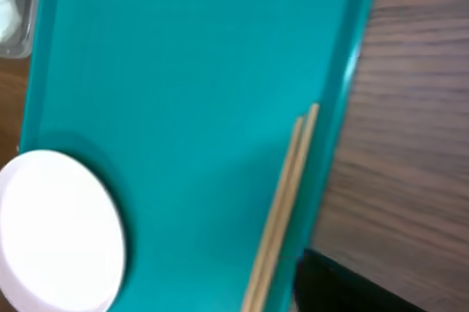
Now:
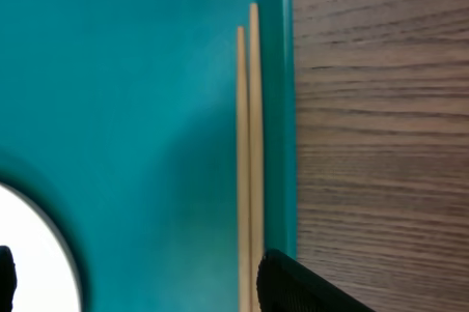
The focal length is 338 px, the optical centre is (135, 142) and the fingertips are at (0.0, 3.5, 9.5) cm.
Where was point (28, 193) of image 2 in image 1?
[105, 180]
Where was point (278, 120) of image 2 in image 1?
[310, 190]
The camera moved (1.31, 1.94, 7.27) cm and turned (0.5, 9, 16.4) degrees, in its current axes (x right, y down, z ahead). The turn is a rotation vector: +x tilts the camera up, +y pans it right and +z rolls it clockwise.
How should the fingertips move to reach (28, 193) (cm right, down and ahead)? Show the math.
In image 1: (105, 180)
Lens distortion: small
With the camera's turn undone = (105, 180) rotated by (-0.5, -9, -16.4) degrees = (64, 199)
Disparity in x = 64 - 28 = 36 px
Pixels from centre = 64 - 135 = -71 px
Depth = (focal length * move right - pixels from centre * move ahead) / disparity = (338 * 1.31 - (-71) * 7.27) / 36 = (442.78 - (-516.17)) / 36 = 958.95 / 36 = 26.6 cm
Right of the camera = (x - centre x) * depth / focal length = (28 - 135) * 26.6 / 338 = -8.4 cm
Down from the camera = (y - centre y) * depth / focal length = (193 - 142) * 26.6 / 338 = 4.0 cm
From the fingertips = (right, down, depth) - fingertips = (-8.4, 4.0, 26.6) - (0.0, 3.5, 9.5) = (-8.4, 0.5, 17.1) cm
If I closed now, would that point be between the fingertips? no
